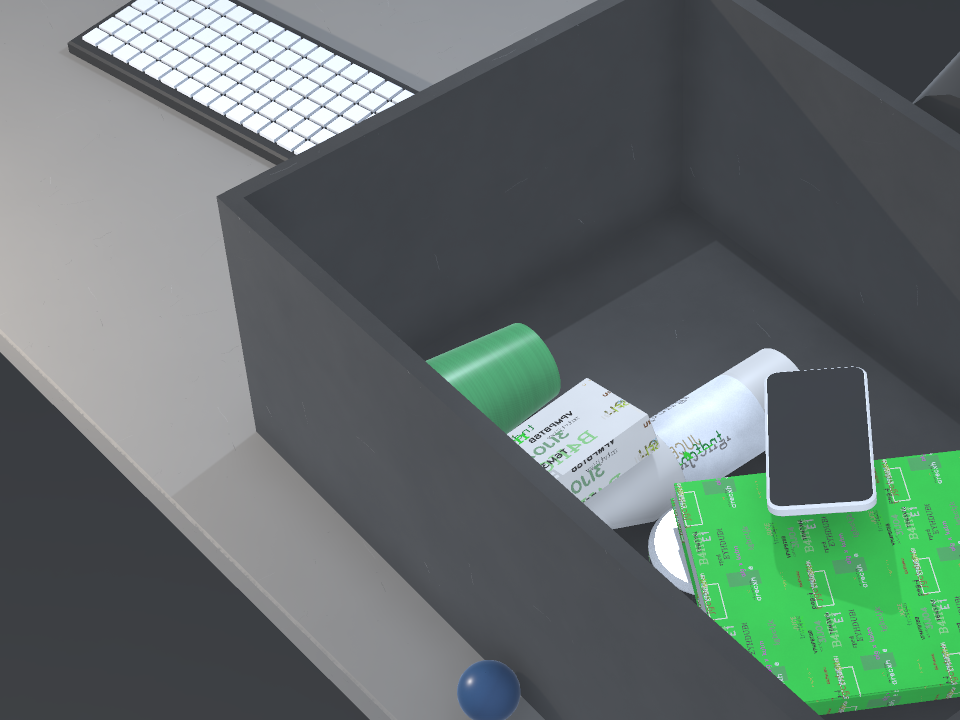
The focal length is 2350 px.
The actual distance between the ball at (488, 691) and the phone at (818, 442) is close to 0.27 metres.
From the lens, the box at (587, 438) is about 1.52 metres away.
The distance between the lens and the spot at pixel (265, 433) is 1.65 metres.
